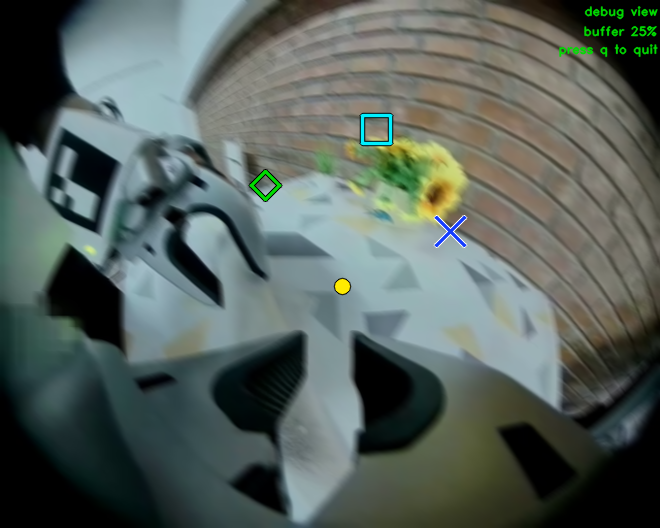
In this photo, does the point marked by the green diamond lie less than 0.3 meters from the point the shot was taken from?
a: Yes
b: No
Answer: b: No
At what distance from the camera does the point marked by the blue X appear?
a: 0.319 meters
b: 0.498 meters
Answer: a: 0.319 meters
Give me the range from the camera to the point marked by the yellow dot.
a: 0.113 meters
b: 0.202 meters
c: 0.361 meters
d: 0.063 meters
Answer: b: 0.202 meters
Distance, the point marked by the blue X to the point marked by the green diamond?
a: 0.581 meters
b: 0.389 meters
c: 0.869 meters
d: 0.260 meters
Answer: c: 0.869 meters
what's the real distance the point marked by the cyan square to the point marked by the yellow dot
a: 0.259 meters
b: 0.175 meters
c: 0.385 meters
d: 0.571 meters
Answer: c: 0.385 meters
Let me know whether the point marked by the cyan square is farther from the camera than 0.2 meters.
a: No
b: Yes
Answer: b: Yes
